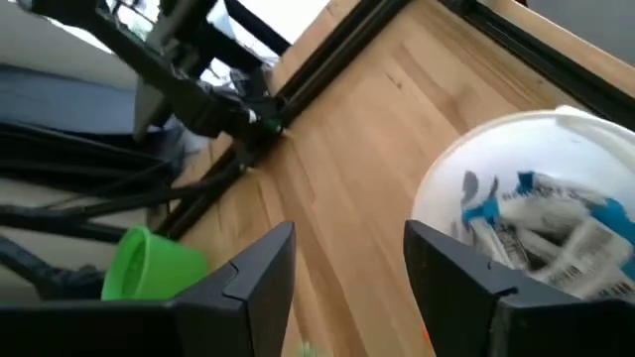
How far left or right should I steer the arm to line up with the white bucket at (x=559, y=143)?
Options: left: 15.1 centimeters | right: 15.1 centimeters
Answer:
right: 15.1 centimeters
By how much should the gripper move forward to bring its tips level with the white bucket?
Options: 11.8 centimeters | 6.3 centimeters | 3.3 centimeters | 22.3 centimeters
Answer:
11.8 centimeters
